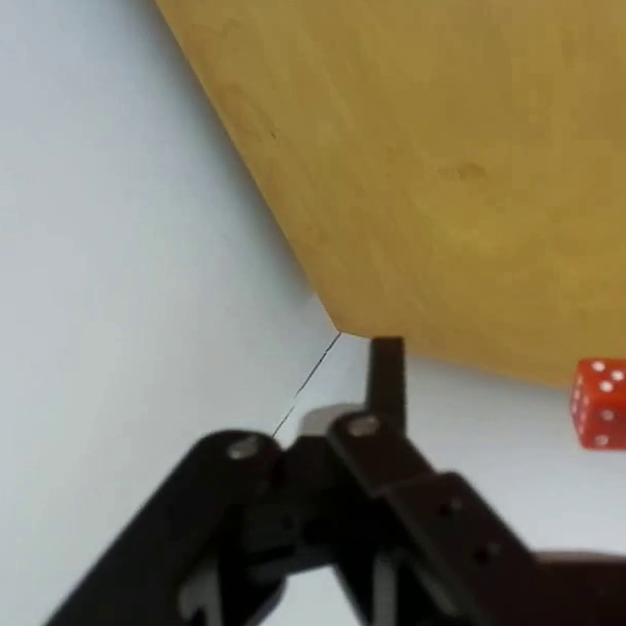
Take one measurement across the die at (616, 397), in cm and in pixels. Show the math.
Real size ≈ 1.9 cm
Opposite edges: (615, 450), (618, 359)
Size in the image = √((618 − 615)² + (450 − 359)²) = 91 px
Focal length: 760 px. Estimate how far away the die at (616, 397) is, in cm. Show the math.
Distance = focal length × real size / size in the image = 760 × 1.9 / 91 = 15.9 cm
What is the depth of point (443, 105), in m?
0.38
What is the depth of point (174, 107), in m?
0.51
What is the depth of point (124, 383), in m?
0.52
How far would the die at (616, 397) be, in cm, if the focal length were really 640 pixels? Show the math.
Distance = focal length × real size / size in the image = 640 × 1.9 / 91 = 13.4 cm
